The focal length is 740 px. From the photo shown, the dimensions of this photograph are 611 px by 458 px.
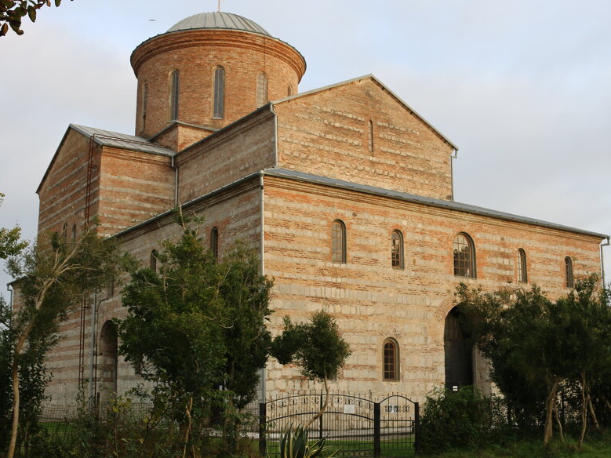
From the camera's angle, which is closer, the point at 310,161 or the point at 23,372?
the point at 23,372

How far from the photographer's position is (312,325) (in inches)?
593

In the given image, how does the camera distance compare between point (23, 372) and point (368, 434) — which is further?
point (368, 434)

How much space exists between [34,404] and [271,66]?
56.5ft

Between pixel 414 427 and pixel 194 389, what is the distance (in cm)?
558

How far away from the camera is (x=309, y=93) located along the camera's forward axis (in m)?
21.5

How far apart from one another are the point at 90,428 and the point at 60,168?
18.6m

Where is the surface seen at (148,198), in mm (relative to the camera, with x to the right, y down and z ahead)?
(-5344, -1055, 25263)

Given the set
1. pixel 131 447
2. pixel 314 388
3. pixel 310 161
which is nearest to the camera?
pixel 131 447

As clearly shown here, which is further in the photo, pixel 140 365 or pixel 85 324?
pixel 85 324

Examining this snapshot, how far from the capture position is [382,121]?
23.1 metres

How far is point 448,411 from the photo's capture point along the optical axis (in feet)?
49.0

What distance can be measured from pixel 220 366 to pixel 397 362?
7469 millimetres

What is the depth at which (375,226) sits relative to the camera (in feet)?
64.1

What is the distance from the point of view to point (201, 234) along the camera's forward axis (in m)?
19.8

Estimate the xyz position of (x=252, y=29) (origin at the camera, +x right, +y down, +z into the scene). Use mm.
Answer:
(-1953, -7431, 27665)

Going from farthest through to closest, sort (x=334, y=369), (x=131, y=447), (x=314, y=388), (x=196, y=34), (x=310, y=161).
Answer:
(x=196, y=34), (x=310, y=161), (x=314, y=388), (x=334, y=369), (x=131, y=447)

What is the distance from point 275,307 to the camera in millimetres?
17214

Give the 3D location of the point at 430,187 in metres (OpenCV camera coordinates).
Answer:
(4.06, -1.36, 23.86)

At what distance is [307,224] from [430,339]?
4767 mm

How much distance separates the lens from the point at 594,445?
14473 millimetres

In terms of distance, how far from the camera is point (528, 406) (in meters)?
15.7

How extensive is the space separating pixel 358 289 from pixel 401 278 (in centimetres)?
149
